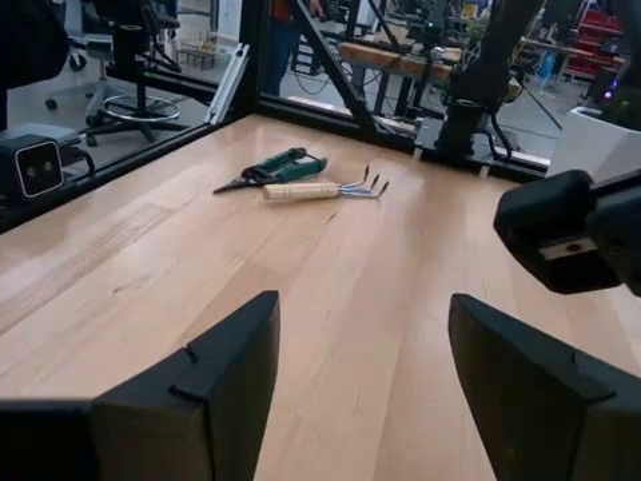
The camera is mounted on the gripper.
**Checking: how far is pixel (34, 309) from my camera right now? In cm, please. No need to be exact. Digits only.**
28

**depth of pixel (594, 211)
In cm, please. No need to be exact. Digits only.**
18

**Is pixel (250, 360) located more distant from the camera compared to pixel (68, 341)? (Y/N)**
N

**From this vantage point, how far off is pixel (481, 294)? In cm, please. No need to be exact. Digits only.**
39

